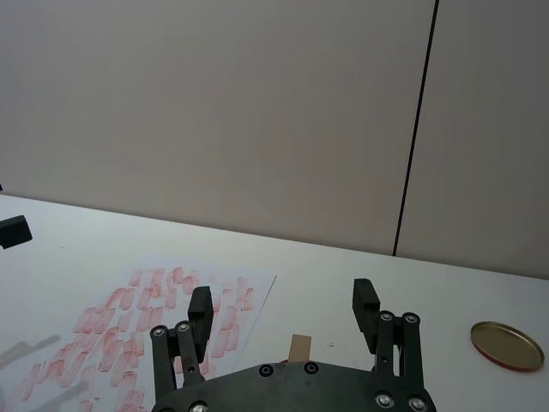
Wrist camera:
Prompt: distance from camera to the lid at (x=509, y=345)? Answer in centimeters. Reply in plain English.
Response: 36.8 centimeters or so.

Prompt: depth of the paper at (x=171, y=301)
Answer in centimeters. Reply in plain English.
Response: Estimated at 42.2 centimeters.

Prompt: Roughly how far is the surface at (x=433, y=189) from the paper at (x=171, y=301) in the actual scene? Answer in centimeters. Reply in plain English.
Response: Best guess: 38.3 centimeters.

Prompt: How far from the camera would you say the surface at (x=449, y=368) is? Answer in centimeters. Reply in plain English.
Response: Looks like 34.3 centimeters.

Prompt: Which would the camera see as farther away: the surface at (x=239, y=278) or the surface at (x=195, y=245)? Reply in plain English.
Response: That would be the surface at (x=195, y=245).

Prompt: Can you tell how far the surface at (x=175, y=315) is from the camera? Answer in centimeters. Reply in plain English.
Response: It's about 39.9 centimeters away.

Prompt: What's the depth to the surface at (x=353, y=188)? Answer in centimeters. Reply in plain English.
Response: Somewhere near 50.6 centimeters.

